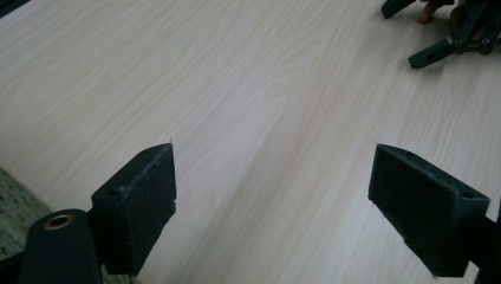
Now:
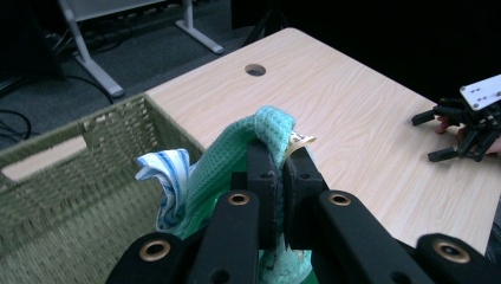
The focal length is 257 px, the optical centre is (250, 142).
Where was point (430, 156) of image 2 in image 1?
[412, 61]
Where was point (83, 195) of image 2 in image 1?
out of view
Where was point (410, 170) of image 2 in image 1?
[384, 90]
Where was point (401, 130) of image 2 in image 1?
[367, 30]
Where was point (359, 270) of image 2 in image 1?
on the gripper
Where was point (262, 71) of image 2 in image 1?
out of view
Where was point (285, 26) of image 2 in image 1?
out of view
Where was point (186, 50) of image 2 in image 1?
out of view
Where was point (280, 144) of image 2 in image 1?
moved
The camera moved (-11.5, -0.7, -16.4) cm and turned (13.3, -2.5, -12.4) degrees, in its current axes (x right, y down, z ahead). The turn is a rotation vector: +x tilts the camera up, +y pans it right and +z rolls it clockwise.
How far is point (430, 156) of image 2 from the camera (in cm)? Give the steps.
Match in image 1: (412, 61)
Lens distortion: small
Without the rotation = (412, 61) rotated by (-13.3, 2.5, 12.4) degrees = (430, 159)
Shift in y = 159 - 156 = 3 px, too small to triangulate
Depth ~ 46.6 cm
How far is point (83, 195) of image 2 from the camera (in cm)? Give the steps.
Match in image 1: out of view, so can't triangulate
Depth ~ 35.2 cm
